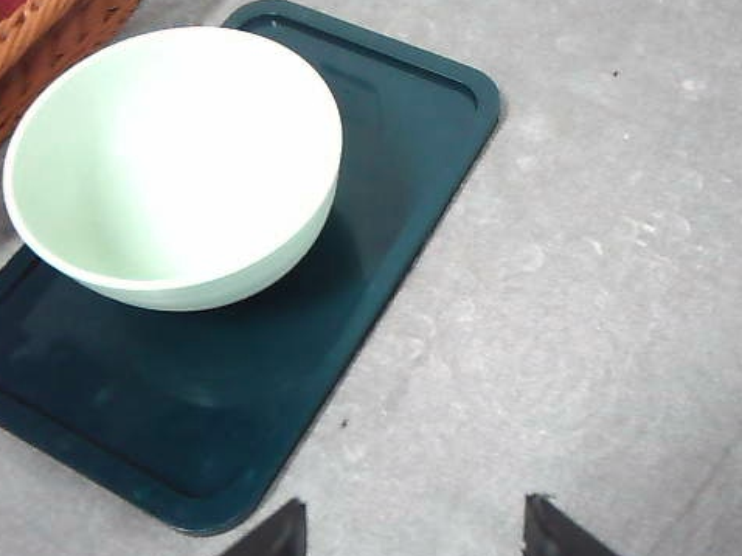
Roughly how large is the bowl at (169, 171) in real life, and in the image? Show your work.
Physical size ≈ 13.0 cm
Edges: (12, 141), (334, 191)
Size in pixels = √((334 - 12)² + (191 - 141)²) = 326 px
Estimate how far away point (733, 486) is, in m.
0.28
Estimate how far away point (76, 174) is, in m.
0.30
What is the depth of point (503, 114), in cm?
36.5
